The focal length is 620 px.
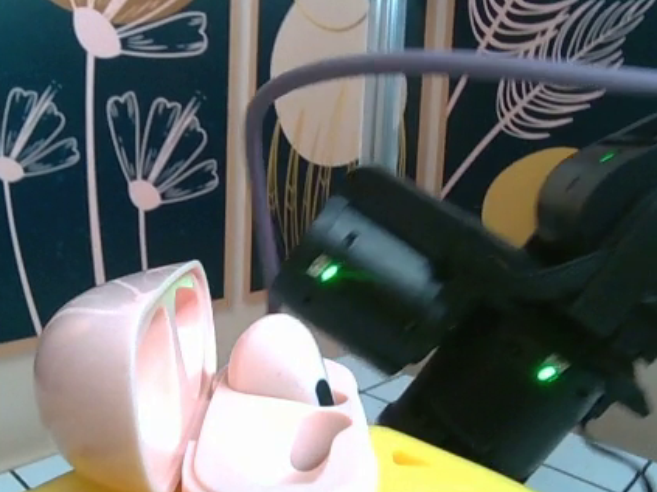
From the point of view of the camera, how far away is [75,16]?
564 millimetres

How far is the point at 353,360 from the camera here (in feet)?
2.921

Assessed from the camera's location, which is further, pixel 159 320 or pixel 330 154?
pixel 330 154

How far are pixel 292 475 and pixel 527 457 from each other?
18.2cm

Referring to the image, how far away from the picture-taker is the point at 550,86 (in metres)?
0.769

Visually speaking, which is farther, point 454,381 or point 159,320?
point 454,381

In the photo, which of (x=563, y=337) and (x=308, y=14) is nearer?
(x=563, y=337)

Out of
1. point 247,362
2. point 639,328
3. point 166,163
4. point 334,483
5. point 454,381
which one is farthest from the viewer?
point 166,163

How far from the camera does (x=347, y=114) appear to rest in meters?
0.888

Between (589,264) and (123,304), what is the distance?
174 mm

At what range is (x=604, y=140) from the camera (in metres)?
0.257

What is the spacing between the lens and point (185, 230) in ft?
2.300

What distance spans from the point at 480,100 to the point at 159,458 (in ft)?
2.700

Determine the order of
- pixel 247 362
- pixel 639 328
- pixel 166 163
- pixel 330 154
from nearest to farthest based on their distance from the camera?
pixel 247 362 → pixel 639 328 → pixel 166 163 → pixel 330 154

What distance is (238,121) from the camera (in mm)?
737

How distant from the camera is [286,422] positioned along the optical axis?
77mm

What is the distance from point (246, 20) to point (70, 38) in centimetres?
22.8

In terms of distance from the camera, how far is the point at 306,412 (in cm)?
7.9

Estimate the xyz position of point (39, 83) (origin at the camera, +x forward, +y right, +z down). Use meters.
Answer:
(0.548, -0.270, -0.152)

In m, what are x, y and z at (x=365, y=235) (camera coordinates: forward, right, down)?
(0.224, 0.013, -0.004)

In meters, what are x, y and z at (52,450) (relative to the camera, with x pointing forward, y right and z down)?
(0.610, -0.285, 0.212)

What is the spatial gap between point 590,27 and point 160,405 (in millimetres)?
786

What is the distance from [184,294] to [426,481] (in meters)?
0.039
